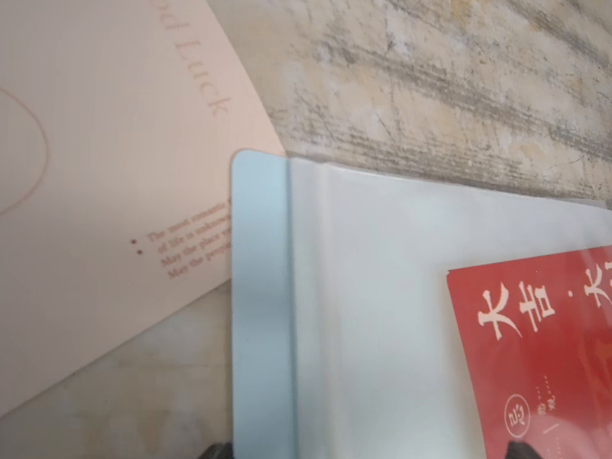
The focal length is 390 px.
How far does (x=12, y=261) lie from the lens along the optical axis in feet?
0.311

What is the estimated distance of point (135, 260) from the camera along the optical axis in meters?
0.104

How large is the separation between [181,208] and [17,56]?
4.6 centimetres

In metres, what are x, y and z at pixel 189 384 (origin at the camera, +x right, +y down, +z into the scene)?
(-0.028, 0.037, 0.103)

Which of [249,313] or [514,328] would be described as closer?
[249,313]

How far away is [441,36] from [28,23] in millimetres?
151

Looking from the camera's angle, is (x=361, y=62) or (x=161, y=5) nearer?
(x=161, y=5)

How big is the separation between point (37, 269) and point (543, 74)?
9.82 inches

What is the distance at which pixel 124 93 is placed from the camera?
0.112 meters

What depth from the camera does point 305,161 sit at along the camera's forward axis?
128mm

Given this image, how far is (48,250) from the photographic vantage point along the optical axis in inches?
3.85

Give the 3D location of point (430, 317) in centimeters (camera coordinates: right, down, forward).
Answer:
(4.3, 2.8, 12.6)

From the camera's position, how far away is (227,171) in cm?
11.9

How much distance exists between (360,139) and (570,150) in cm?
15.3

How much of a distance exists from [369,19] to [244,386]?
13.7cm

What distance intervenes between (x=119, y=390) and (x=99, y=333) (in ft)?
0.043

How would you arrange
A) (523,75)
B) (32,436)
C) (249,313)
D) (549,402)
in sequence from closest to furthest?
(32,436) < (249,313) < (549,402) < (523,75)

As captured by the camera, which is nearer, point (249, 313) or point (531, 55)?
point (249, 313)

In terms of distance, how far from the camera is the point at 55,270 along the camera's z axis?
9.7 centimetres

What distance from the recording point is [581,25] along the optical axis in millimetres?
253

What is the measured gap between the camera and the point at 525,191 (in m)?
0.181

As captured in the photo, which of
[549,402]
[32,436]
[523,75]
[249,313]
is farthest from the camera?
[523,75]

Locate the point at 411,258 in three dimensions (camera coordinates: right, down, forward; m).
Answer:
(0.037, 0.010, 0.130)
